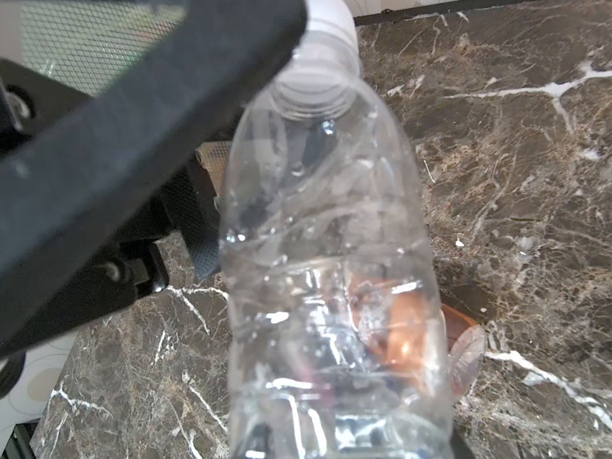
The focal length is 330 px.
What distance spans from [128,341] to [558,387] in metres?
0.53

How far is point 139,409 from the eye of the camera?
45.2 cm

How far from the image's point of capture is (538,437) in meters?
0.20

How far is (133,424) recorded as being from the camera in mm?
450

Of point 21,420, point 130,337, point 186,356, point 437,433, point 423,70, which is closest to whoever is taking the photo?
point 437,433

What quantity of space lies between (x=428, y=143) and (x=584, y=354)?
214mm

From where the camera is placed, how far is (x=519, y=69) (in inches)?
11.57

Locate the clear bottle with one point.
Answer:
[324, 265]

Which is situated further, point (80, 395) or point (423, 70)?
point (80, 395)

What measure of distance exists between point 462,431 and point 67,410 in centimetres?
58.7

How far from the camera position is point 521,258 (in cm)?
24.0

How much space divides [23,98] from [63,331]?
5.9 cm

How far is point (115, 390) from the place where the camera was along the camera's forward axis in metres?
0.50

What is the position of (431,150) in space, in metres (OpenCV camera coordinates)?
(0.126, -0.073, 0.322)

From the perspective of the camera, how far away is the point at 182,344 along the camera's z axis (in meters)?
0.44

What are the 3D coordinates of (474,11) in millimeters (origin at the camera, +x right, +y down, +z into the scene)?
(181, -217, 347)

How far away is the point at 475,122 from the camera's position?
0.30 m

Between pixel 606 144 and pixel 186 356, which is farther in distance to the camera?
pixel 186 356
